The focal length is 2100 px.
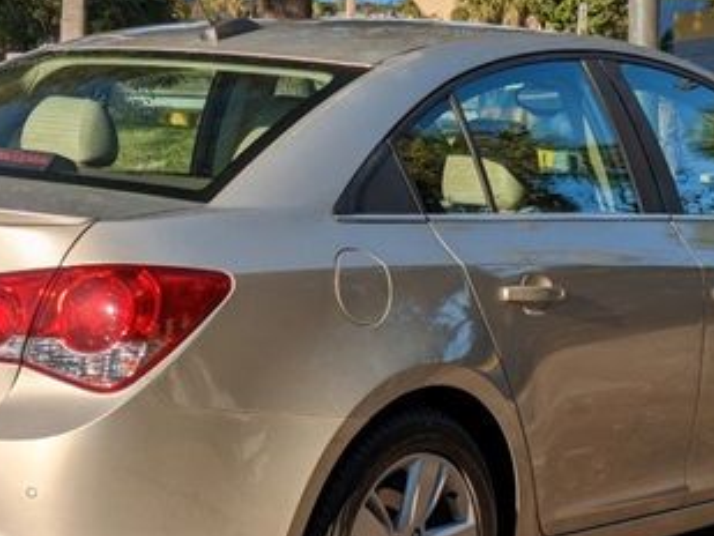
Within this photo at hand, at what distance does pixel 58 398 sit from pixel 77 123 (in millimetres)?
1075

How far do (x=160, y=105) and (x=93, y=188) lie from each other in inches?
30.4

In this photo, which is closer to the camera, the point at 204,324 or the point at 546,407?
the point at 204,324

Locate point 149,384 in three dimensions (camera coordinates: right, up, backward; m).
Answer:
(-0.43, -0.24, -4.35)

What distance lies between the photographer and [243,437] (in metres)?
4.48

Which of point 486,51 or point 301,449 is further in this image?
point 486,51

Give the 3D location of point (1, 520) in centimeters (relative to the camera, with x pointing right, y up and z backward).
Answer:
(-74, -53, -436)

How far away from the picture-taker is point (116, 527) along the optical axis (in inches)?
172

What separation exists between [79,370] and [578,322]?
1.49 metres

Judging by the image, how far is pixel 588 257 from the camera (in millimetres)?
5415

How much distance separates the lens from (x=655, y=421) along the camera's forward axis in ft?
18.3

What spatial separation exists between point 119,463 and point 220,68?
1448 millimetres

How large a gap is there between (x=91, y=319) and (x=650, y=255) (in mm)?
1840

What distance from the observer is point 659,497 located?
18.7 ft

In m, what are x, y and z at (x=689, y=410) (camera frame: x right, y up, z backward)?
(0.90, -0.39, -5.71)

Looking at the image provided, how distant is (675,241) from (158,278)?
6.14 ft

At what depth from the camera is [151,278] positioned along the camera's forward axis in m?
4.38

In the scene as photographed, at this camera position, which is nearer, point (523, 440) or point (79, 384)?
point (79, 384)

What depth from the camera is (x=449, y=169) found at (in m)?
5.24

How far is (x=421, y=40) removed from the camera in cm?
559

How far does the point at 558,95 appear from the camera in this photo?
572 centimetres
